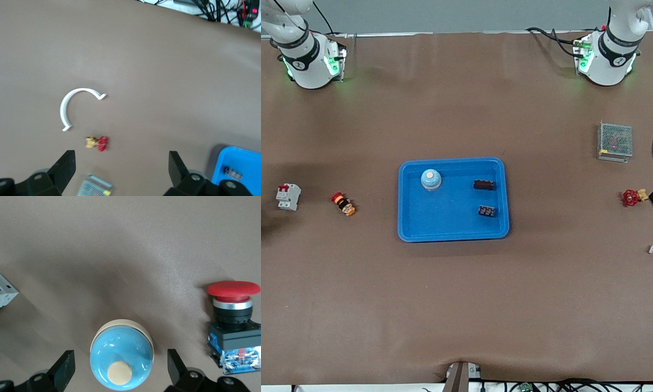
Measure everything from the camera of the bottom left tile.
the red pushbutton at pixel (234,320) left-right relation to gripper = right
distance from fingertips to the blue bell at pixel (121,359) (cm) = 3.8
